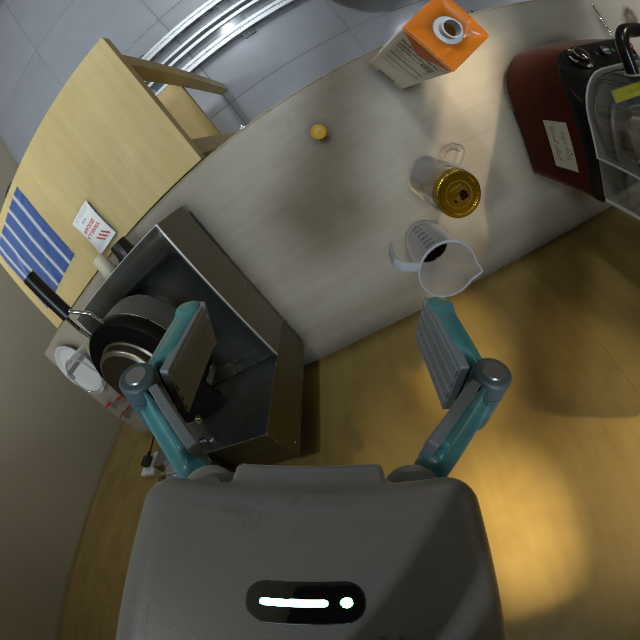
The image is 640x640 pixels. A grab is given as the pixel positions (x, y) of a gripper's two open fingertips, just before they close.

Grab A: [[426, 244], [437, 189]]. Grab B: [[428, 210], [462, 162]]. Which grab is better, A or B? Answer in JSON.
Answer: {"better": "B", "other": "finger_hits_object"}

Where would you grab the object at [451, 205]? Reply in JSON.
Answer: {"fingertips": [[435, 214], [463, 163]]}

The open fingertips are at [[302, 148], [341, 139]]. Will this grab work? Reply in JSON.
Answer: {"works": false, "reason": "slips"}

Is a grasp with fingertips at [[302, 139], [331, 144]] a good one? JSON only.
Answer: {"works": false, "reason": "slips"}

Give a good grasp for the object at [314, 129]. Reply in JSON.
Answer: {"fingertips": [[303, 130], [333, 134]]}

